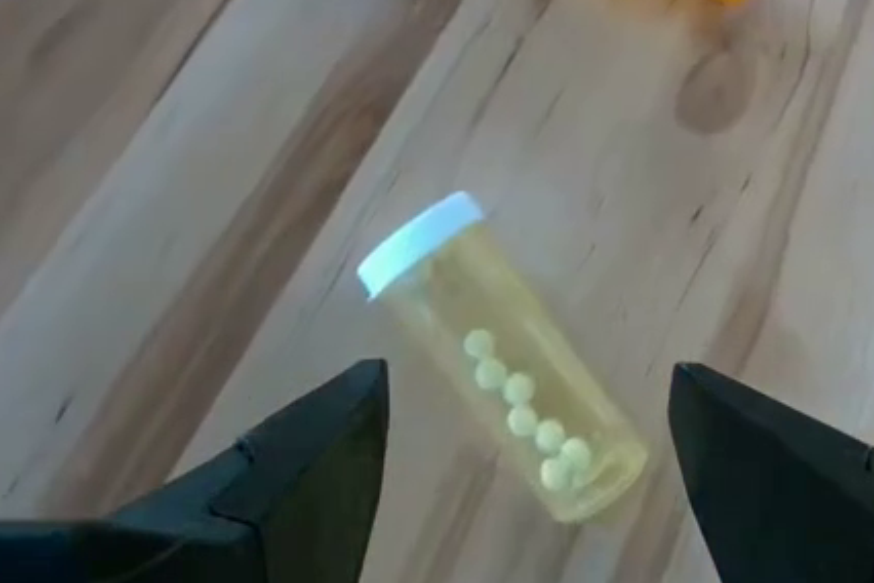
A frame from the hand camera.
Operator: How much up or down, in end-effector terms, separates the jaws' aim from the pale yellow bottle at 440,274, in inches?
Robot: 0.4 up
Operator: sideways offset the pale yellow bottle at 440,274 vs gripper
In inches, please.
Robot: 0.7 to the left
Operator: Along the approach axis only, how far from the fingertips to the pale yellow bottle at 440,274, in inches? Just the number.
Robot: 1.1
